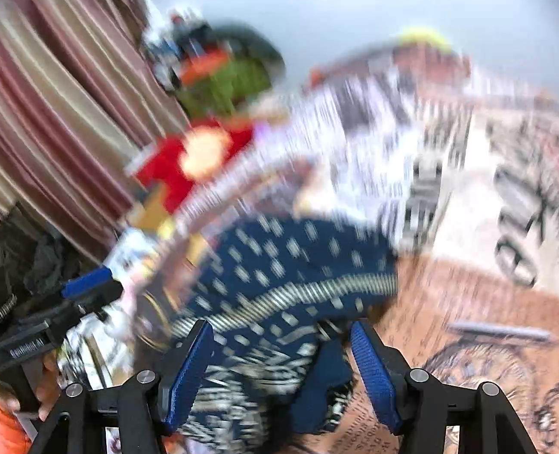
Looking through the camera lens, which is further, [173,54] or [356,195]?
[173,54]

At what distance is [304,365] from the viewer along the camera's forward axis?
0.18 metres

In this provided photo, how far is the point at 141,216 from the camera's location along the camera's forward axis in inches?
28.89

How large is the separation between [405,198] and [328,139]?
0.24 meters

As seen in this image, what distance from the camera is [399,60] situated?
0.51m

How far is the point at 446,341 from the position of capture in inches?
7.49

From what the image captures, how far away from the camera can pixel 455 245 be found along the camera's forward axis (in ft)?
0.80

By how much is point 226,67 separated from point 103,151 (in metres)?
0.88

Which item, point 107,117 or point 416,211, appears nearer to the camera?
point 416,211

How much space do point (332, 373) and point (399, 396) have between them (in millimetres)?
136

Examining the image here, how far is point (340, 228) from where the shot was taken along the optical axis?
26.0 cm

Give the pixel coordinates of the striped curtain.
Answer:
(41, 113)

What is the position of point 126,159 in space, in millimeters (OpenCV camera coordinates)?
(-959, -448, 1433)

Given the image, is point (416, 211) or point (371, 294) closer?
point (371, 294)

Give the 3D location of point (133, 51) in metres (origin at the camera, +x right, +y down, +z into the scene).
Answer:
(-0.966, -1.204, 1.282)

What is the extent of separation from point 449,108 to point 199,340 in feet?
1.86

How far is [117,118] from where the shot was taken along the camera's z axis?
54.66 inches

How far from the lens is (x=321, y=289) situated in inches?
8.67
